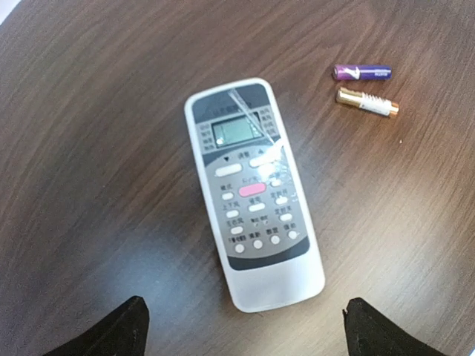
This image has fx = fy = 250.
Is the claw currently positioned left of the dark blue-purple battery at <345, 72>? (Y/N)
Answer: Y
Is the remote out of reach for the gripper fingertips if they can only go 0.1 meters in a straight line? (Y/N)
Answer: N
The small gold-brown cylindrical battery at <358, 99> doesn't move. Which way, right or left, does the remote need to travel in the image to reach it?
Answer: right
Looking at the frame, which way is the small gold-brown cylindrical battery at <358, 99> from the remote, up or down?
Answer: up
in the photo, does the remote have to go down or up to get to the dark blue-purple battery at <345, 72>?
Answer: up
